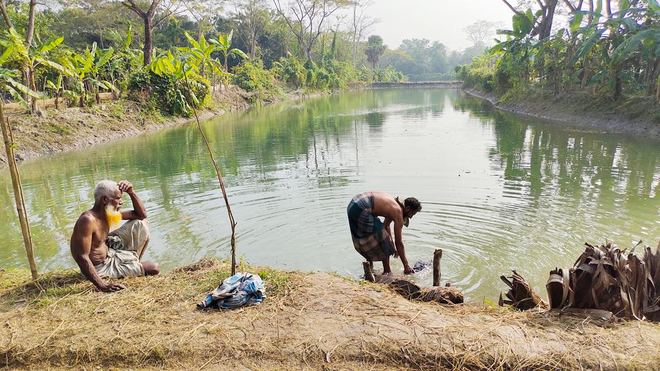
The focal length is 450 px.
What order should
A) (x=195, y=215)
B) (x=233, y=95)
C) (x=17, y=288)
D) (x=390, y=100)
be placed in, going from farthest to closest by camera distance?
(x=390, y=100), (x=233, y=95), (x=195, y=215), (x=17, y=288)

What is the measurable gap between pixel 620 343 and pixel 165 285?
11.2ft

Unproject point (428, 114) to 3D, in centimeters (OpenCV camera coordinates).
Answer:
(520, -374, 2378)

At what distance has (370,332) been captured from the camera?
303cm

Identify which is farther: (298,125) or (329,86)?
(329,86)

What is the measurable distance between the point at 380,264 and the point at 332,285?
1812 mm

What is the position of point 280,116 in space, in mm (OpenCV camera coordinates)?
(-2579, -3544, 23375)

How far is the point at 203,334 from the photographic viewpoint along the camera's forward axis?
10.2 ft

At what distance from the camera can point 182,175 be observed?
10.0 meters

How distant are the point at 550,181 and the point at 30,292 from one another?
826 centimetres

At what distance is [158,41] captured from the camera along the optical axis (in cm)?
3931

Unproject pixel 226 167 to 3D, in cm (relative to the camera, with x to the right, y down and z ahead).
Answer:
(-246, -42, 1078)

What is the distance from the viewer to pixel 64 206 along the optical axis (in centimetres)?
777

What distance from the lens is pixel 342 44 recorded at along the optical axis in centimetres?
6956

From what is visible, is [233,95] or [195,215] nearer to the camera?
[195,215]

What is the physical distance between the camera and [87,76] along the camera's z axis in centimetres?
1747

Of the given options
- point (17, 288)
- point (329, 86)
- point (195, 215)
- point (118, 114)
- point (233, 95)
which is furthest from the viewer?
point (329, 86)

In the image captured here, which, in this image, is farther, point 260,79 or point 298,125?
point 260,79

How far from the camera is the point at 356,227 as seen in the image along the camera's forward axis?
15.9ft

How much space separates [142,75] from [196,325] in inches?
735

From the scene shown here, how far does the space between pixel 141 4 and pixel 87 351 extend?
37.4 m

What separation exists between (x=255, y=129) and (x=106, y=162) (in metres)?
7.03

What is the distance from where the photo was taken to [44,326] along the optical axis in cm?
324
